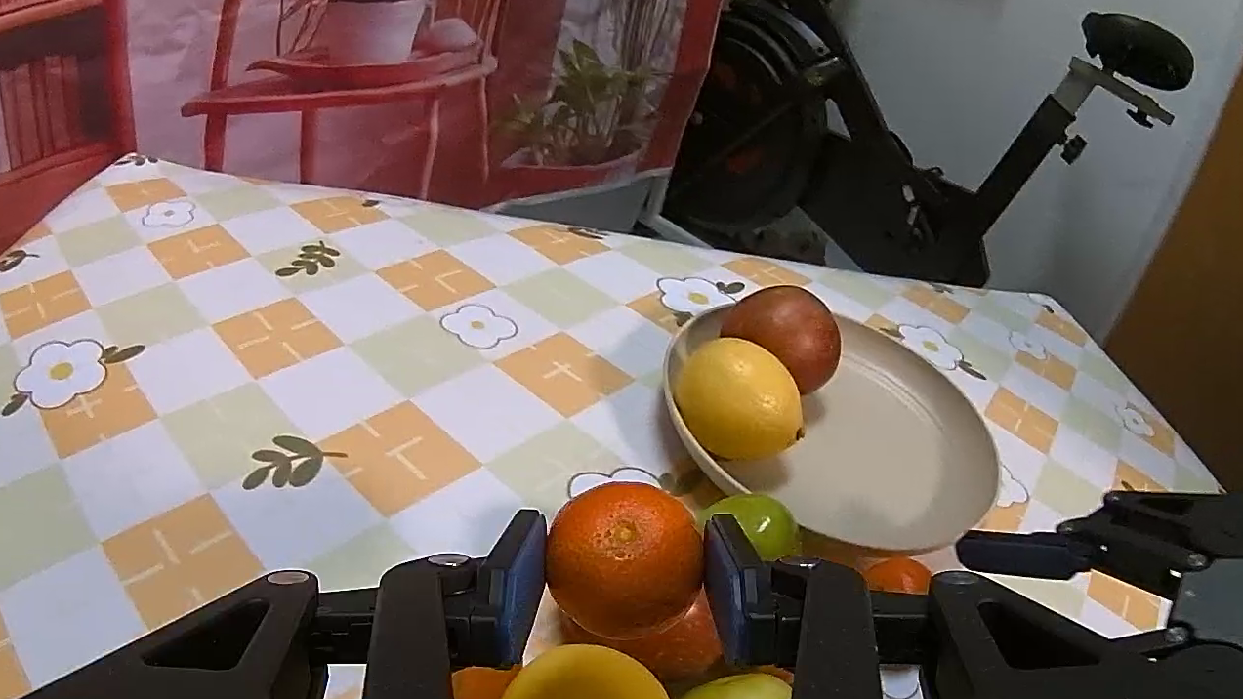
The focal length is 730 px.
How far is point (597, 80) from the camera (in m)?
1.149
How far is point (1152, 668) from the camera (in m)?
0.060
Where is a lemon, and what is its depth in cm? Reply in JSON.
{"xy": [735, 394], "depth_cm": 33.2}
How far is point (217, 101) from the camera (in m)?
0.696
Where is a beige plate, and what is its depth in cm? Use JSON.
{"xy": [892, 465], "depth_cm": 38.2}
